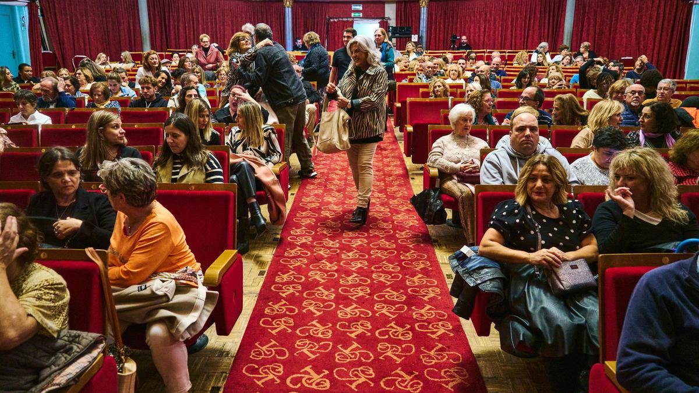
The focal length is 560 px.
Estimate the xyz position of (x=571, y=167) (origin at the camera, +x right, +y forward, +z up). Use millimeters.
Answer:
(1337, 3404, 172)

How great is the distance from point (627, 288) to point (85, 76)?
27.2 ft

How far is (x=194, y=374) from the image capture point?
8.55 ft

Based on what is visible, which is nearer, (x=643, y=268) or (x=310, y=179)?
(x=643, y=268)

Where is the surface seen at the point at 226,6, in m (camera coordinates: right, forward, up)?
(-4.44, 20.42, 6.87)

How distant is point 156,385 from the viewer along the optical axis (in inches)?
97.9

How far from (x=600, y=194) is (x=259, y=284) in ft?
6.82

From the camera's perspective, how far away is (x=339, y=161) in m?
7.50

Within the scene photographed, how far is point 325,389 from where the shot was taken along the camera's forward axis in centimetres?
248

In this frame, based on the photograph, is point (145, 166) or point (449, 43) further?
point (449, 43)

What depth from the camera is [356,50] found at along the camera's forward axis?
442 cm

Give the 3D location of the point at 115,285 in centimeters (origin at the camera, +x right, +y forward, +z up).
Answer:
(-89, 215, -34)

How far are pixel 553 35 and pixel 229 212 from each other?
18.2 m

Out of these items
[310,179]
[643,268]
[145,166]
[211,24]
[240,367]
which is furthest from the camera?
[211,24]

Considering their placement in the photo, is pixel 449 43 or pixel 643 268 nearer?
pixel 643 268

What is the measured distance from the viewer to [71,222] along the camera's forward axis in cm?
238

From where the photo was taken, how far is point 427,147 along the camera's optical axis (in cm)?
599

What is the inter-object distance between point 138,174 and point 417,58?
10384 millimetres

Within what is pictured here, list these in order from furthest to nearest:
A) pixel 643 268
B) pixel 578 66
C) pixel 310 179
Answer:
pixel 578 66 → pixel 310 179 → pixel 643 268

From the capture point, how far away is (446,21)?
21.6 metres

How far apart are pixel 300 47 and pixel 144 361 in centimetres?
1816

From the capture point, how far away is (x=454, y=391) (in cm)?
248

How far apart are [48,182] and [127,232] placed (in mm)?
628
